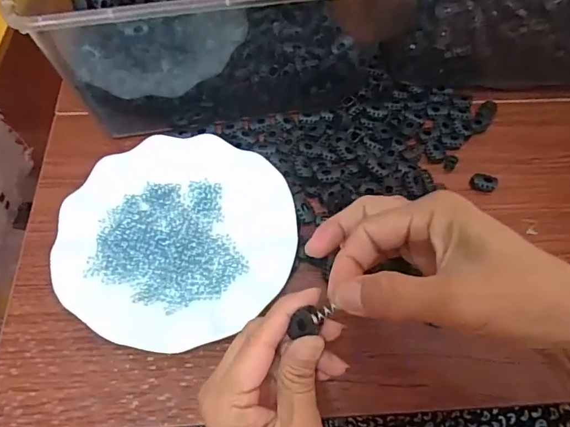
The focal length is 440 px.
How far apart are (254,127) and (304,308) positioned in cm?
23.0

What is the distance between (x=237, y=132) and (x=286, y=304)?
21.9cm

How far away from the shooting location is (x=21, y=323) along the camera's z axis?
12.86 inches

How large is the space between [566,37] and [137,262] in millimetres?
448

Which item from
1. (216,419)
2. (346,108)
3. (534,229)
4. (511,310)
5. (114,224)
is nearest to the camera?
(511,310)

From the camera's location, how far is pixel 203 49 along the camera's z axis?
0.421 m

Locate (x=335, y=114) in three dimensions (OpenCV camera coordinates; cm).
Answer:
(4.9, -9.7, 42.7)

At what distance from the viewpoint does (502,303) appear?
0.640ft

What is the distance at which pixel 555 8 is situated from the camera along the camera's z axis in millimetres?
430

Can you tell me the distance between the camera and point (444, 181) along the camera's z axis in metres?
0.415

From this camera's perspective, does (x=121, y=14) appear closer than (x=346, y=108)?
Yes

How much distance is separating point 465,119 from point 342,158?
0.137m

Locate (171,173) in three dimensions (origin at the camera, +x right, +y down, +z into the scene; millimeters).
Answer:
(-101, -36, 386)

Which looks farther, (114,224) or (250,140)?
(250,140)

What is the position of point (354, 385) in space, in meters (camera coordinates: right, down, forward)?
(0.051, 0.125, 0.320)

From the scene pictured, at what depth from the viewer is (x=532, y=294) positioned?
0.642 ft

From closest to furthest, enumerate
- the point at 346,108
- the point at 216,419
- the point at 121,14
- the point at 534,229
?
the point at 216,419 → the point at 121,14 → the point at 534,229 → the point at 346,108

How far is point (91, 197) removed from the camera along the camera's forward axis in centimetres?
35.7

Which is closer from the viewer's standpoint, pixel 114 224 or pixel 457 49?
pixel 114 224

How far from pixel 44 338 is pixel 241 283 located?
0.153m

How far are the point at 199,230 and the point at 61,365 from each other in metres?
0.141

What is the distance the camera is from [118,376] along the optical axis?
31.6 cm

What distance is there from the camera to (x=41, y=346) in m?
0.319
